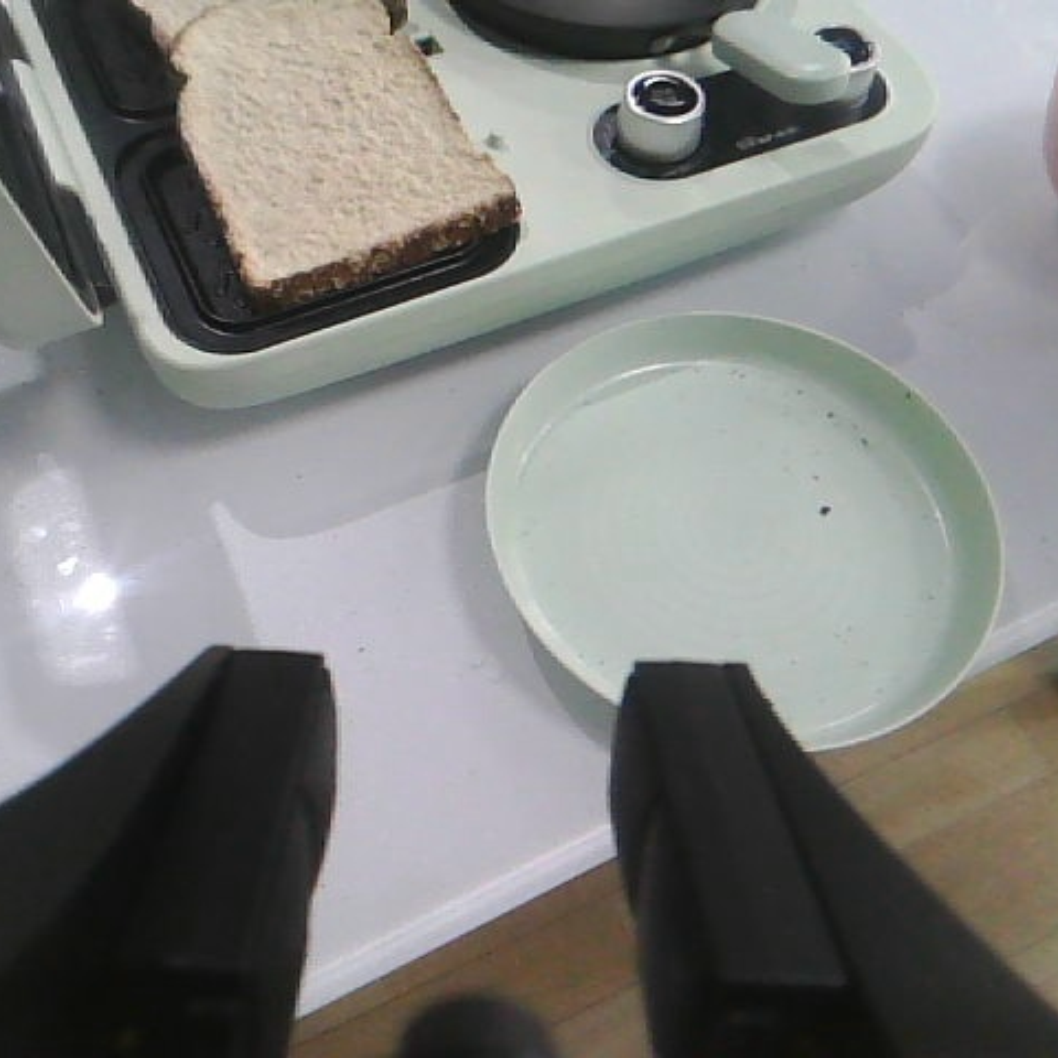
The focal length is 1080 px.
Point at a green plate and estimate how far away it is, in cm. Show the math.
Pixel: (717, 486)
Opposite edges: (490, 463), (998, 583)
Apparent size = √((998 - 490)² + (583 - 463)²) = 522 px
Physical size ≈ 18.5 cm
Depth = focal length · physical size / apparent size = 1080 · 18.5 / 522 = 38.3 cm
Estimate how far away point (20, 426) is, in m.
0.431
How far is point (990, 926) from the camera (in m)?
1.102
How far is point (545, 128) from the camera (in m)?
0.444
